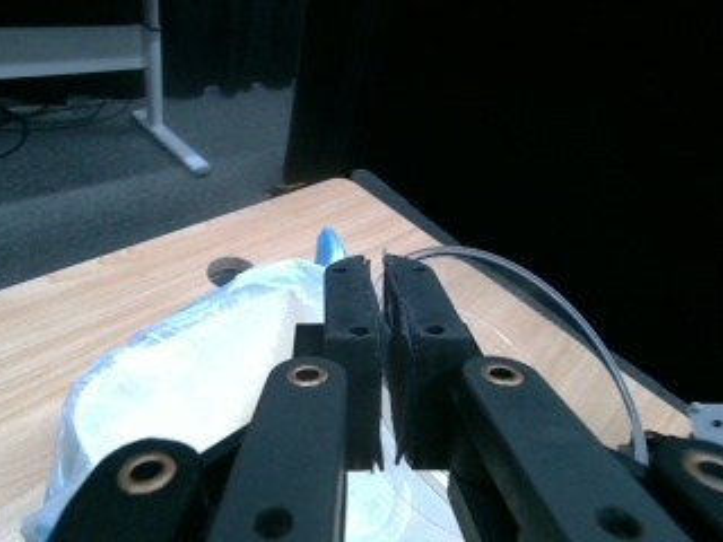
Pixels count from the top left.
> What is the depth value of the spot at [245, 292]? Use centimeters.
26.6 cm
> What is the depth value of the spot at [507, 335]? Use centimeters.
52.8 cm
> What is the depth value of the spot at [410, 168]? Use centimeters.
125.0 cm
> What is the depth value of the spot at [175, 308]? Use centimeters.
43.8 cm
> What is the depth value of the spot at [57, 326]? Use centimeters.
39.1 cm
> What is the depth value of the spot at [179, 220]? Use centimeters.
153.4 cm
